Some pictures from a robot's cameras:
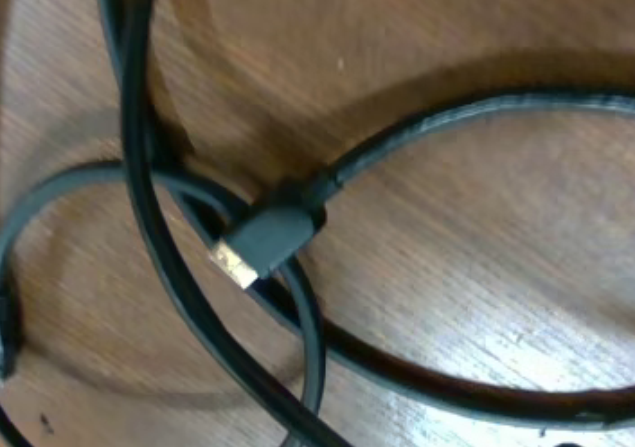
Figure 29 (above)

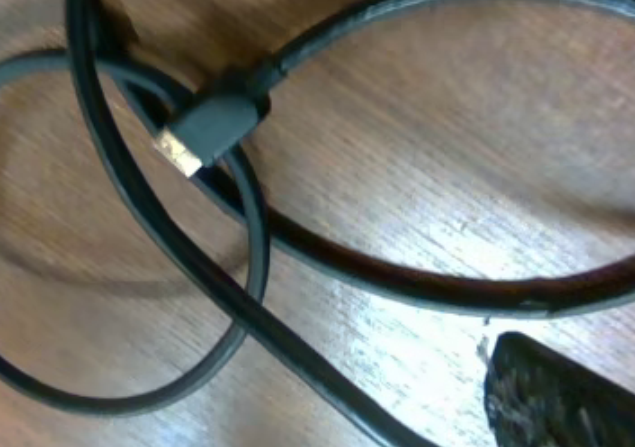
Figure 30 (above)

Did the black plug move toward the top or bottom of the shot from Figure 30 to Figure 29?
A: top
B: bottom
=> B
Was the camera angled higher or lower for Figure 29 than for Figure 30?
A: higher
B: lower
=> A
